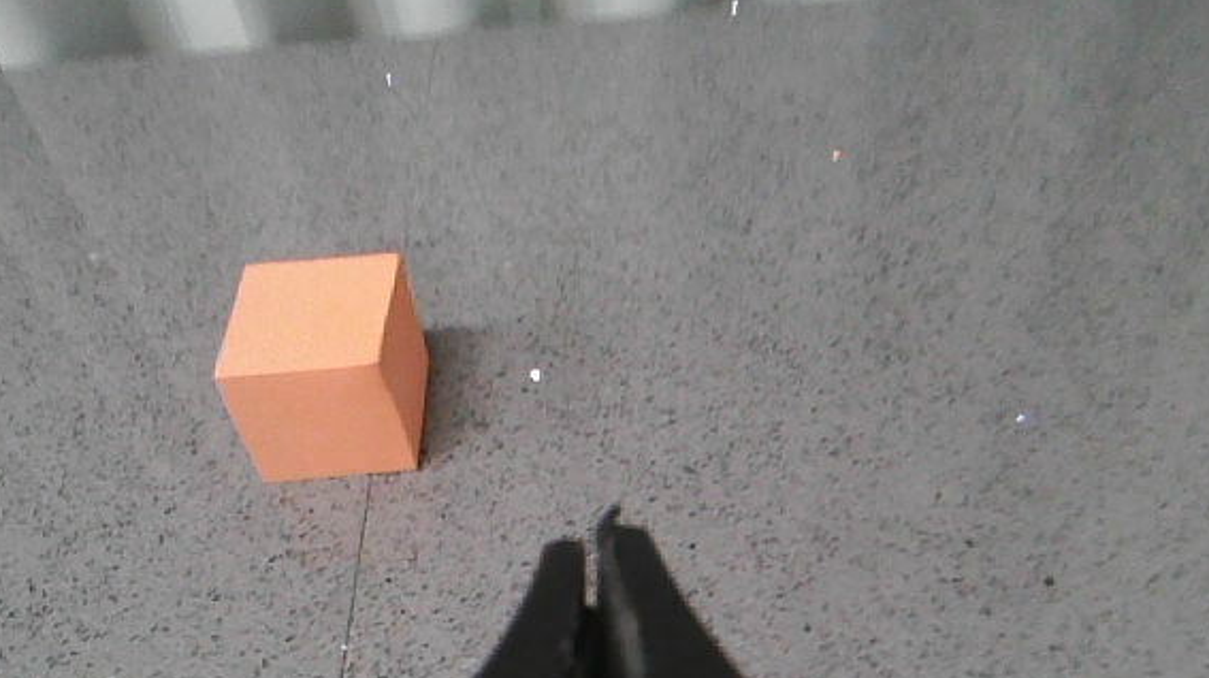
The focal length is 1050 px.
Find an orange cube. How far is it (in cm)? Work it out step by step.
Position in the image: (323, 361)
Edges: (314, 261), (329, 475)
Size in the image = sqrt((329 - 314)^2 + (475 - 261)^2) = 215 px
Physical size: about 8.3 cm
Depth = focal length * physical size / size in the image = 1050 * 8.3 / 215 = 40.5 cm
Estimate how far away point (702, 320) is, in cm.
45.5
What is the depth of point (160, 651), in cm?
36.1
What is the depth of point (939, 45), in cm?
60.1
